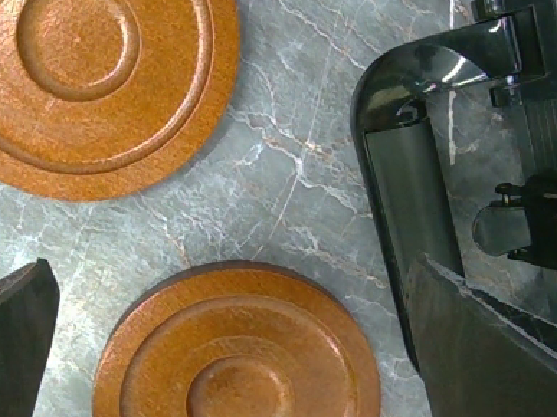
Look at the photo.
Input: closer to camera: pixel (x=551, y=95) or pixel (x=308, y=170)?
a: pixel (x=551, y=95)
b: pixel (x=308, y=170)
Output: a: pixel (x=551, y=95)
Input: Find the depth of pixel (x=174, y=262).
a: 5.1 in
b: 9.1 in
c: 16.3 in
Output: b: 9.1 in
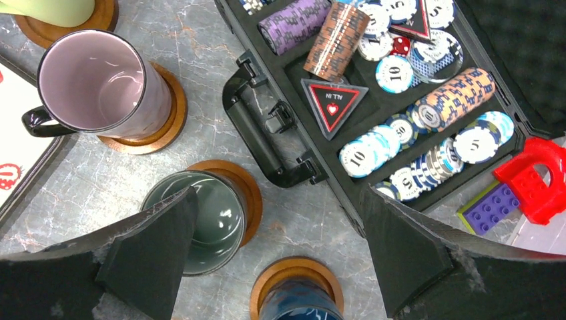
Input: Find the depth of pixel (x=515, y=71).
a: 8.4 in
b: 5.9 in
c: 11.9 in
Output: c: 11.9 in
